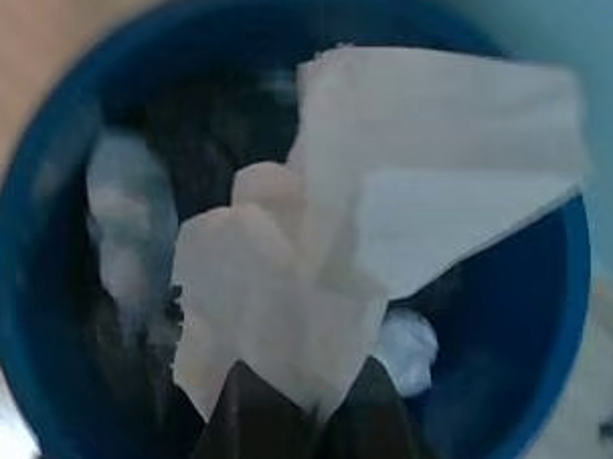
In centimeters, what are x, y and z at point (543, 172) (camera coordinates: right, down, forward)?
(2.5, -0.6, 8.9)

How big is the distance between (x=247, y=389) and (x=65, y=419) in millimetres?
342

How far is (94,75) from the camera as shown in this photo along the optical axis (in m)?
0.376

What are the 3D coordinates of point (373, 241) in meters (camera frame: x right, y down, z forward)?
(0.007, 0.001, 0.085)

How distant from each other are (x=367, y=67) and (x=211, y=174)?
378mm

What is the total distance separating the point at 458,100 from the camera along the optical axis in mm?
91

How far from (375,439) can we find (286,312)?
17mm

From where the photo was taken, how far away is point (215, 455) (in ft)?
0.255

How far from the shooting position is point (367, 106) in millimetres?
91

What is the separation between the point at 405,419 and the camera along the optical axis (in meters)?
0.080

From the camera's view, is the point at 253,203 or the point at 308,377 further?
the point at 253,203

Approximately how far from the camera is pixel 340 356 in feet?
0.270

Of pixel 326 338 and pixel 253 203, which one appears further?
pixel 253 203

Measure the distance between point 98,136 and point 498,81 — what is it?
1.298 feet

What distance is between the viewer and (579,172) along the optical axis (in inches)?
3.54

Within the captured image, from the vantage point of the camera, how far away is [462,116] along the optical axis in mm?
90

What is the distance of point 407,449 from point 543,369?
0.373 meters

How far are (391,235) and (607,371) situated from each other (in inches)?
25.70

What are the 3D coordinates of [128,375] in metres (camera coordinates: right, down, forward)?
(-0.114, 0.093, 0.511)

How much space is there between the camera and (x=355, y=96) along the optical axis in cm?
9.2
